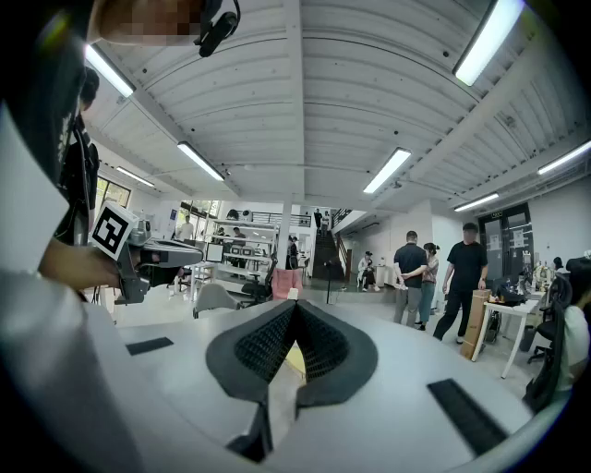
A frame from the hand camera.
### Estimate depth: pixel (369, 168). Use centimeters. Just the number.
236

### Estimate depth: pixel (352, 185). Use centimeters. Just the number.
309

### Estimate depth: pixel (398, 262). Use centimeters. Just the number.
195

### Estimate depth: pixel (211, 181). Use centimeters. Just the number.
355

